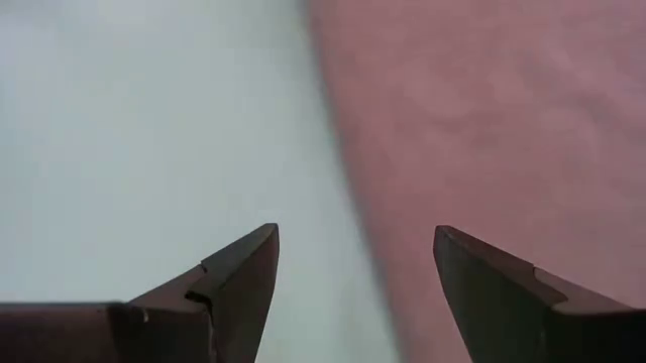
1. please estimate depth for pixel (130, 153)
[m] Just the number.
0.251
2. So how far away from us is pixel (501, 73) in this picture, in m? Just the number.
0.255
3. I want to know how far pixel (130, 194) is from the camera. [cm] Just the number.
23.8
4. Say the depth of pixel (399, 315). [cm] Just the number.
19.6
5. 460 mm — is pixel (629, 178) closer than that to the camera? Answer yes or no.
Yes
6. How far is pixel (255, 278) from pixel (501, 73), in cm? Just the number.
25.8
